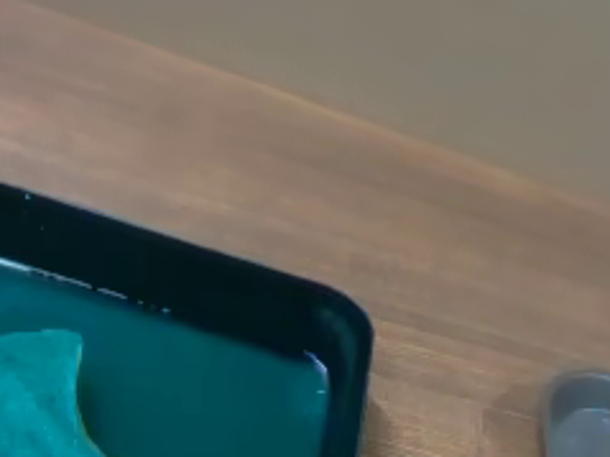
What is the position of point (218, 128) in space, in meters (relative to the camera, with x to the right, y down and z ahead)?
(-0.052, -0.062, 0.530)

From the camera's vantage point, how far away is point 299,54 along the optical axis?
0.589 meters

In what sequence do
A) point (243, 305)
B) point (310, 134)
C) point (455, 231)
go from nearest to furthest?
point (243, 305) → point (455, 231) → point (310, 134)

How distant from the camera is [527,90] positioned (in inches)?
22.63

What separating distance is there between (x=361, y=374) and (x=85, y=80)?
30.0cm

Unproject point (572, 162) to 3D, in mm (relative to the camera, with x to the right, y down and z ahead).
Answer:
(200, -50, 597)

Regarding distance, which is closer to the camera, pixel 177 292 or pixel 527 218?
pixel 177 292

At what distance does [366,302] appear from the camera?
423 millimetres

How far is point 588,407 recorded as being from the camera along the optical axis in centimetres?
39.5

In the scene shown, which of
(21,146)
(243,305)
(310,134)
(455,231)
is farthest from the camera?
(310,134)

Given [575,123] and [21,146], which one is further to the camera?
[575,123]

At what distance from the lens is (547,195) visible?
0.594 metres

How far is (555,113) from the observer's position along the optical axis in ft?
1.904

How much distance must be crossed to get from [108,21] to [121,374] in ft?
1.107

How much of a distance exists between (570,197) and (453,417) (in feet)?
0.950

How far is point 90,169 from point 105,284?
0.107 metres

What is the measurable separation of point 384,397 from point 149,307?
0.355 feet

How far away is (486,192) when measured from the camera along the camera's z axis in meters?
0.567

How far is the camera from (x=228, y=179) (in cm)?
48.3

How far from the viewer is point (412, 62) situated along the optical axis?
57.9cm

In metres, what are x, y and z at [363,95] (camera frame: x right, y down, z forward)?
(0.044, -0.096, 0.597)

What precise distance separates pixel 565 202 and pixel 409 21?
0.568ft

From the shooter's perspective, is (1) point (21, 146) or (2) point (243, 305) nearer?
(2) point (243, 305)
